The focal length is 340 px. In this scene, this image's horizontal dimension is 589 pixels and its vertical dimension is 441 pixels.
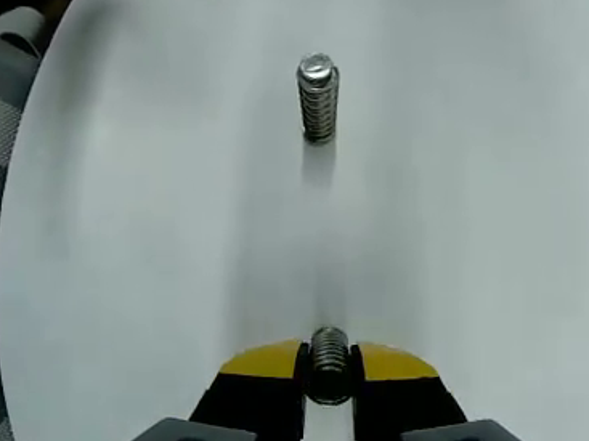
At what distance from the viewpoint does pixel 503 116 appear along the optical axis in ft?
0.524

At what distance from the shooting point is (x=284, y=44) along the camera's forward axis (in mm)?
178

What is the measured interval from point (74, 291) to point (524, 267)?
9.68 inches

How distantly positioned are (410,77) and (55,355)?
0.877 feet

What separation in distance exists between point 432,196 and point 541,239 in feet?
0.225

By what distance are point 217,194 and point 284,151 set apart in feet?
0.131

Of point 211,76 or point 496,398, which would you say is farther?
point 211,76

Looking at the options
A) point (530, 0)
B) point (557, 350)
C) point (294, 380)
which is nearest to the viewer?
point (294, 380)

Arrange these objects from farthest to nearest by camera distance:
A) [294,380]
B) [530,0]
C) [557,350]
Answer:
[530,0]
[557,350]
[294,380]

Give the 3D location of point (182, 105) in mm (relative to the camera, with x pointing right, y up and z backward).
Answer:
(-65, 64, -177)

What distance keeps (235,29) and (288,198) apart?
0.114 meters

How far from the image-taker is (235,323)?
6.07 inches

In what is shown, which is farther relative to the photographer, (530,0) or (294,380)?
(530,0)

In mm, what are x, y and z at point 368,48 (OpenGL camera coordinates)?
(41, 98, -173)

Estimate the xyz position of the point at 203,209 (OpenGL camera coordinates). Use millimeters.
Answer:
(-46, 5, -165)

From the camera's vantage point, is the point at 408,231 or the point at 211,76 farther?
the point at 211,76

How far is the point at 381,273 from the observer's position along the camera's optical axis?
152mm

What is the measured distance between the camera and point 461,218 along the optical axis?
0.501ft

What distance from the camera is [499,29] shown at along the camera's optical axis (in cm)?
17.0

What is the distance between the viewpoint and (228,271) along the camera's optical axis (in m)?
0.159

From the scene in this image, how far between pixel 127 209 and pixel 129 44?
11.8cm

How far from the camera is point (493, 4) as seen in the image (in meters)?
0.174

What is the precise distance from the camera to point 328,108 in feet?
0.438
